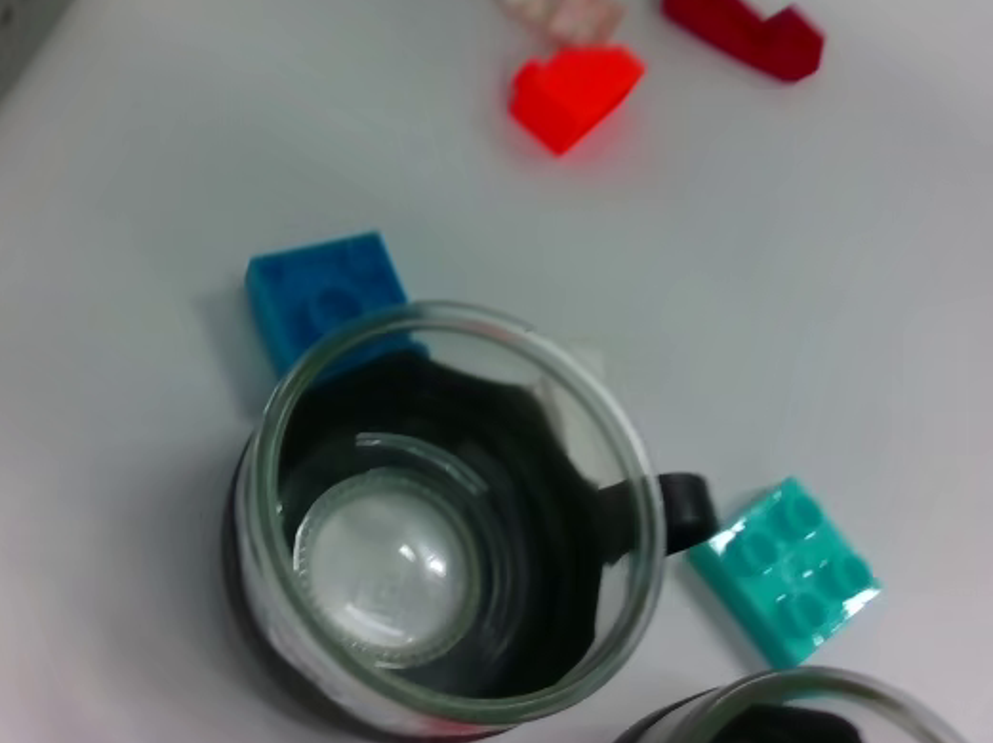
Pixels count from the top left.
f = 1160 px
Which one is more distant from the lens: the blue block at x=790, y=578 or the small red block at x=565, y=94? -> the small red block
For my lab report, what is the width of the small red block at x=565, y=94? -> 2.0 cm
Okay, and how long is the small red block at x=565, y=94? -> 3.3 cm
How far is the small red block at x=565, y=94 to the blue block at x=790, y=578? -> 12.7 cm
